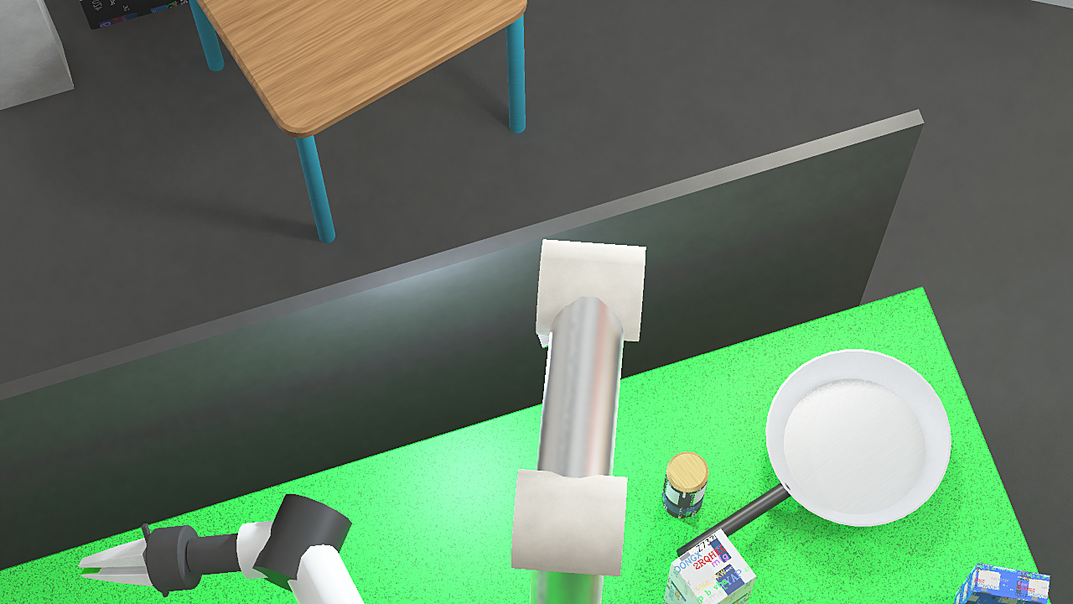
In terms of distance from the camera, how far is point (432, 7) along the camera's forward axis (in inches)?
143.79

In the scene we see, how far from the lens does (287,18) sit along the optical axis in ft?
11.964

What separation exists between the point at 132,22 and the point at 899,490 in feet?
5.756

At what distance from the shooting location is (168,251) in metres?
4.009

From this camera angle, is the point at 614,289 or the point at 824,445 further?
the point at 824,445

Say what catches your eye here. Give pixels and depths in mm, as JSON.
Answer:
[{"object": "can", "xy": [685, 485], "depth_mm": 2958}]

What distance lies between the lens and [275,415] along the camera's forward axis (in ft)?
10.628

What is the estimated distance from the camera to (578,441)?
2458mm

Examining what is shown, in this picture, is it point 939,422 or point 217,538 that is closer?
point 217,538

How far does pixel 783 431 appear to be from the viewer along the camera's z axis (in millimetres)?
3114

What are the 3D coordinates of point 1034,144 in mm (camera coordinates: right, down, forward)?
(854, -269, 4071)

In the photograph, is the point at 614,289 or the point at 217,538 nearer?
the point at 614,289

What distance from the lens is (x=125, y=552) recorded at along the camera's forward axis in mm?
2874

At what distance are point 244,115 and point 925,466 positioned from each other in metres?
1.520

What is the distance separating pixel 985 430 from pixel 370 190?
1105mm

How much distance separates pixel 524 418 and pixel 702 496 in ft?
0.888

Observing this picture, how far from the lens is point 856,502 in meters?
3.084

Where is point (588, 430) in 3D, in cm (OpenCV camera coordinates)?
(5.4, 13.4, 246.7)
